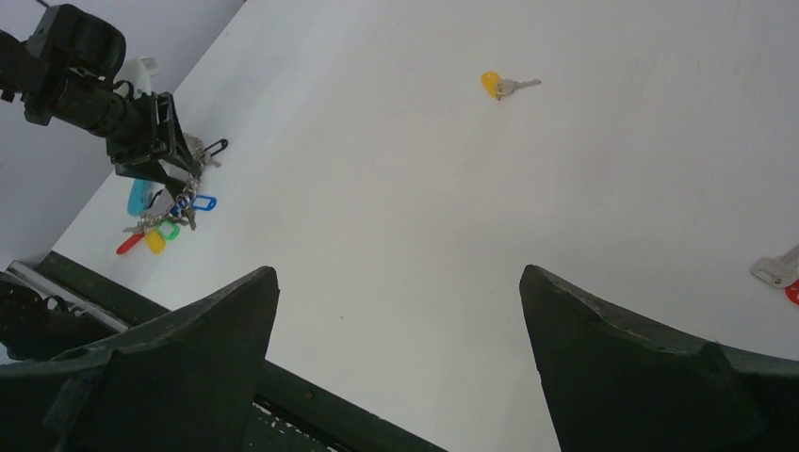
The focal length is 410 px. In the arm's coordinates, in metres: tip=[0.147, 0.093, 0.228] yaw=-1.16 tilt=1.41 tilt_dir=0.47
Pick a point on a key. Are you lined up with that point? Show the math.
Key: pixel (774, 268)
Going straight down, the gripper lands at: (495, 371)
Offset right in the image: about 0.218 m
Offset up in the image: about 0.060 m
Image right, in the arm's axes = (cos(yaw), sin(yaw)) = (cos(-1.16), sin(-1.16)) = (0.399, -0.917)
Image up, in the arm's axes = (-sin(yaw), cos(yaw)) = (0.917, 0.399)
Move = offset right * image right + offset up * image up = 0.218 * (0.399, -0.917) + 0.060 * (0.917, 0.399) = (0.142, -0.176) m
New position = tip + move = (0.147, 0.093) + (0.142, -0.176) = (0.289, -0.083) m
Length of the move = sqrt(0.142^2 + (-0.176)^2) = 0.226 m
Lined up (within 0.02 m)? 0.226 >= 0.02, so no
